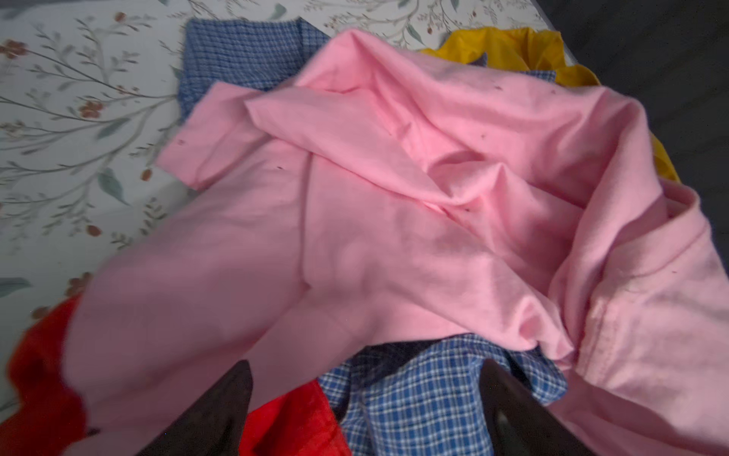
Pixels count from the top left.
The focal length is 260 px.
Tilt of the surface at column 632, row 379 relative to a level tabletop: 24 deg
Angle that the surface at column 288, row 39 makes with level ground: 5 deg
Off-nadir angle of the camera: 21 deg
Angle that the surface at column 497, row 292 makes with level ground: 18 deg
